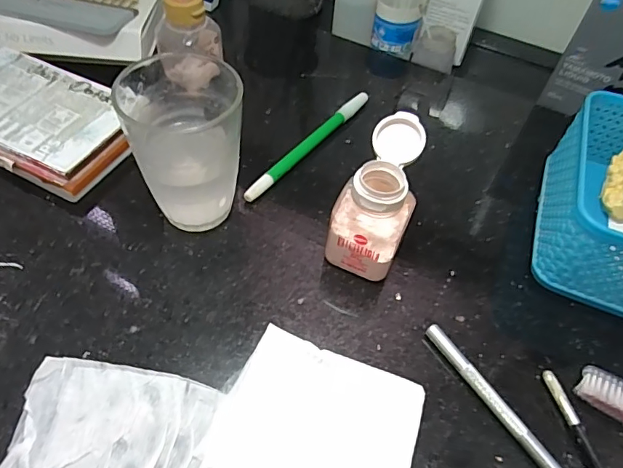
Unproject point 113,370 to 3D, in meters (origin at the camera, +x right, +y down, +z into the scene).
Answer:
(-0.105, 0.072, 0.247)

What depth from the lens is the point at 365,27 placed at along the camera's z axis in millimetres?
448

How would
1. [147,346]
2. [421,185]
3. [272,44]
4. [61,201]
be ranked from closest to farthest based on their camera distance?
[147,346] → [61,201] → [421,185] → [272,44]

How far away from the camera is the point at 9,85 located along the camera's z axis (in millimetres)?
345

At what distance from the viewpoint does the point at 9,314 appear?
26.0 cm

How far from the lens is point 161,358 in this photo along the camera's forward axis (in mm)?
253

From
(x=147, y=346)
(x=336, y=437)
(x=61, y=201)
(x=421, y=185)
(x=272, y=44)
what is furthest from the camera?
(x=272, y=44)

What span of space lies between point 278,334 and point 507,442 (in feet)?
0.418

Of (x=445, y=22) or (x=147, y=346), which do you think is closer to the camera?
(x=147, y=346)

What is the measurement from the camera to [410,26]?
16.86 inches

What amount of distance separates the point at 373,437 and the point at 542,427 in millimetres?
90

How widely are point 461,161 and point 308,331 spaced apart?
186 mm

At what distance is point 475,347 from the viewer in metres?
0.271

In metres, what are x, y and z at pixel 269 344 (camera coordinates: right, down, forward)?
(-0.022, 0.058, 0.249)

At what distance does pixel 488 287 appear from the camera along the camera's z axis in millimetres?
296

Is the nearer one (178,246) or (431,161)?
(178,246)

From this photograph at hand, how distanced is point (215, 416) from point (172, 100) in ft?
0.590

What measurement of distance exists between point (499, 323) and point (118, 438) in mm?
216

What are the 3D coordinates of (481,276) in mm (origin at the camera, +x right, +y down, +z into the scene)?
(107, 27, 300)

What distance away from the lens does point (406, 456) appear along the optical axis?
0.749ft

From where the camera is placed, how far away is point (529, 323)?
28.4cm

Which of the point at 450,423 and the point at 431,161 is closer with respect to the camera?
the point at 450,423

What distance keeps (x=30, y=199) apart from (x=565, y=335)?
34.7cm
